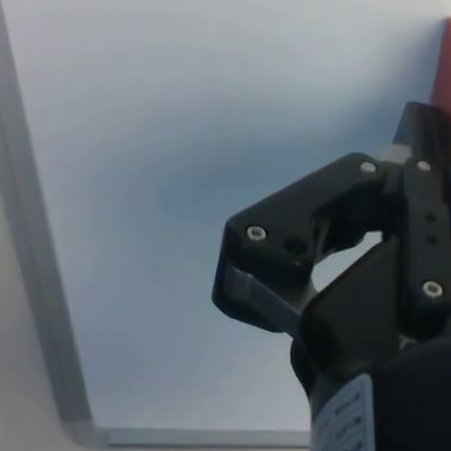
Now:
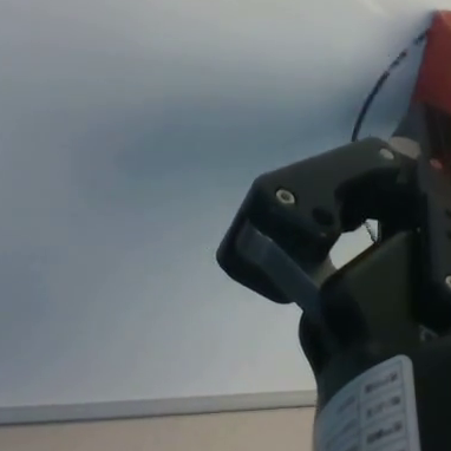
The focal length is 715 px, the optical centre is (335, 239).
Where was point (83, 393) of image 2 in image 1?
[276, 419]
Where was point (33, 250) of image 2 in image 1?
hidden
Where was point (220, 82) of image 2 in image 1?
hidden
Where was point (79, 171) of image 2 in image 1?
hidden
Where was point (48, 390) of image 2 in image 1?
[246, 413]
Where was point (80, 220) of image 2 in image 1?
hidden
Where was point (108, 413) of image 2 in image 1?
[297, 440]
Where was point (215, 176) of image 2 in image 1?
hidden
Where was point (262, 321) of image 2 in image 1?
hidden
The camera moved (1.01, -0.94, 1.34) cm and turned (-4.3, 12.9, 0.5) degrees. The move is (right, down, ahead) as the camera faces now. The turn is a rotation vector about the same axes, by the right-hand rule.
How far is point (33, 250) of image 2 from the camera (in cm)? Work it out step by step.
Match in image 1: hidden, so can't triangulate
Depth ≈ 32.0 cm
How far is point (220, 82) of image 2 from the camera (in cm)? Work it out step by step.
Match in image 1: hidden, so can't triangulate
Depth ≈ 28.2 cm
